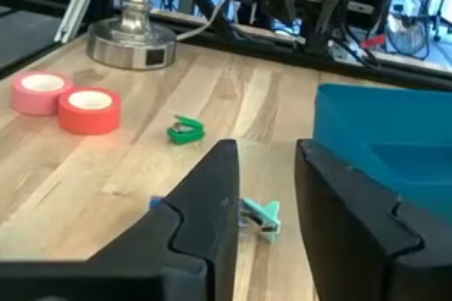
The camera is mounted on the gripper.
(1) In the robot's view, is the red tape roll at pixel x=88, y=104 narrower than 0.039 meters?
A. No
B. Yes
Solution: A. No
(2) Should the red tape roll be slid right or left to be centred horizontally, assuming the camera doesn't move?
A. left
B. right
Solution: B. right
